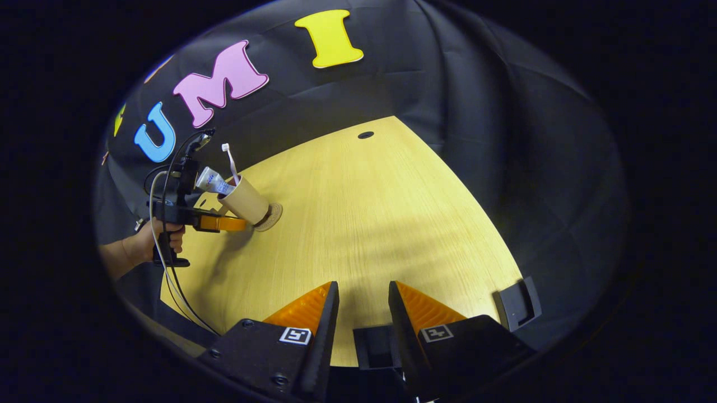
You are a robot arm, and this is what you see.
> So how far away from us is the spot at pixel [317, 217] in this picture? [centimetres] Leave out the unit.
33.3
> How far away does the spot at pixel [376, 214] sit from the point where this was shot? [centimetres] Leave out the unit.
29.0
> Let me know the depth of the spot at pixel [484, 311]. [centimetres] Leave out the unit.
12.9
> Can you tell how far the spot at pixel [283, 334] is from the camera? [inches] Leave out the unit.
2.4
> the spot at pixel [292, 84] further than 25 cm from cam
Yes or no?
Yes
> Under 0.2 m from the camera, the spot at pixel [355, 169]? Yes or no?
No
